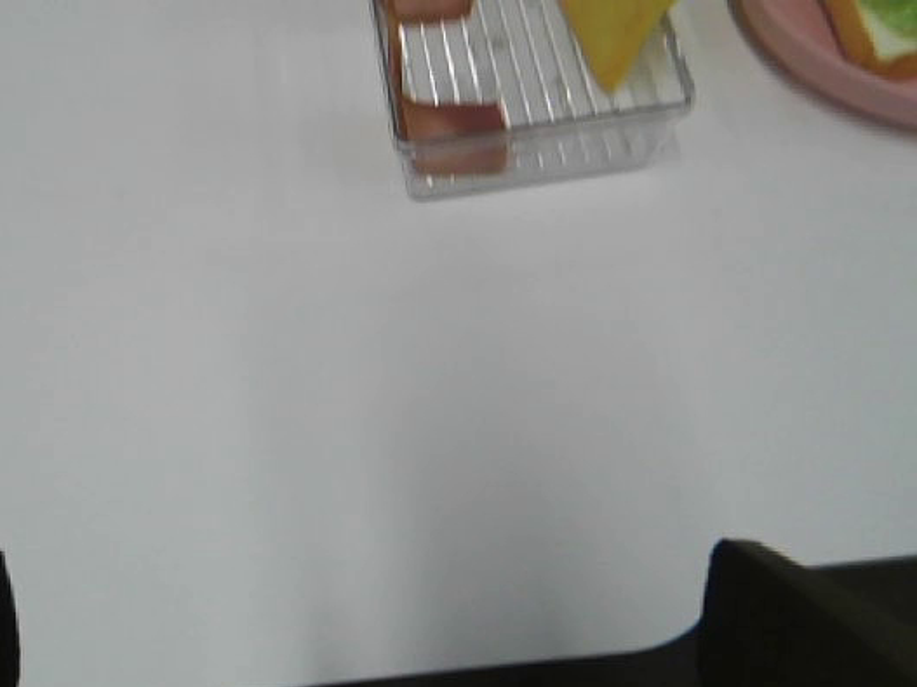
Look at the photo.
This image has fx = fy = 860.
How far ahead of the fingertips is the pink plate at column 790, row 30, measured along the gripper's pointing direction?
about 34.3cm
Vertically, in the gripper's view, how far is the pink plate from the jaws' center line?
up by 8.1cm
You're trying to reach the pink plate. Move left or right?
right
